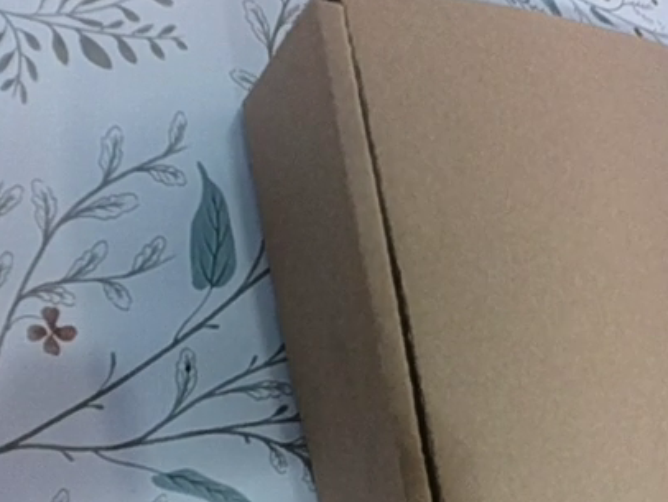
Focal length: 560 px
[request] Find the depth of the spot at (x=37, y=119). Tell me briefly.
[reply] Around 13.8 centimeters.
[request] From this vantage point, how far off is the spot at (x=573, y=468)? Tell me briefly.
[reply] Its depth is about 11.9 centimeters.
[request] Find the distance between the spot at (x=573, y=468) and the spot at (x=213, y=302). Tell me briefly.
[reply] It's about 10.4 centimeters.
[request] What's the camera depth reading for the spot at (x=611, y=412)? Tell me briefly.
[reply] 12.7 centimeters.
